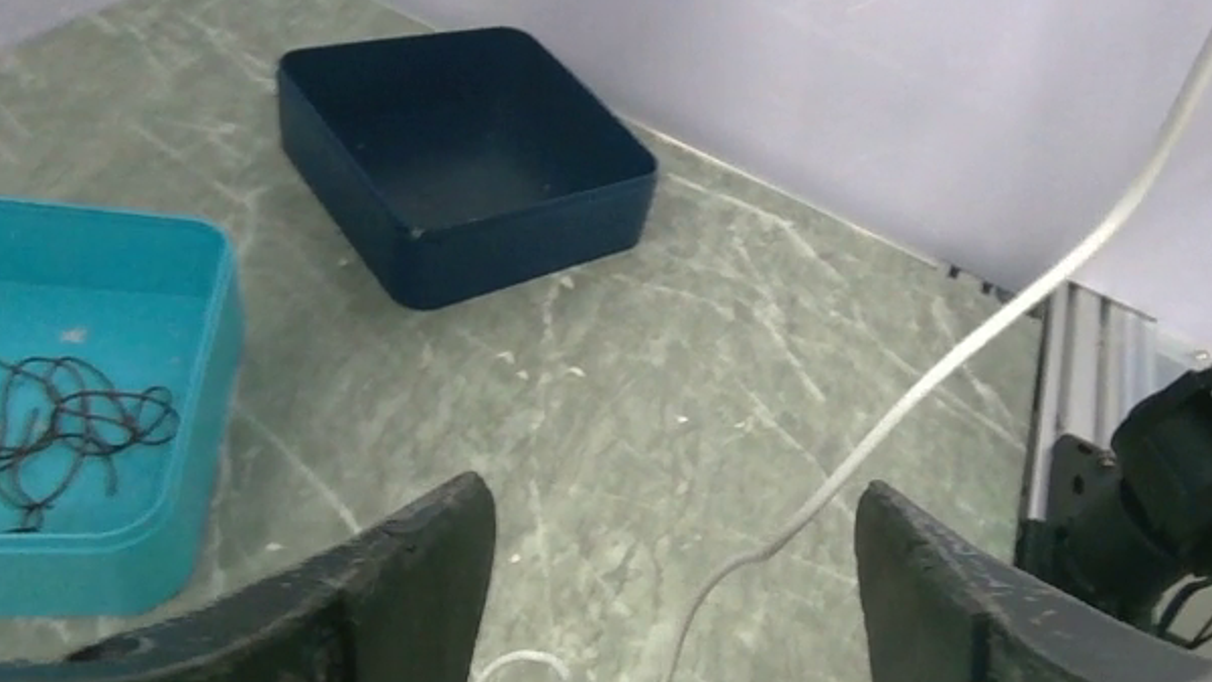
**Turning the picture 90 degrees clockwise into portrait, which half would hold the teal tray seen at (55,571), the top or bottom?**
Top.

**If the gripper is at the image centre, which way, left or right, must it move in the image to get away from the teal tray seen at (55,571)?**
Right.

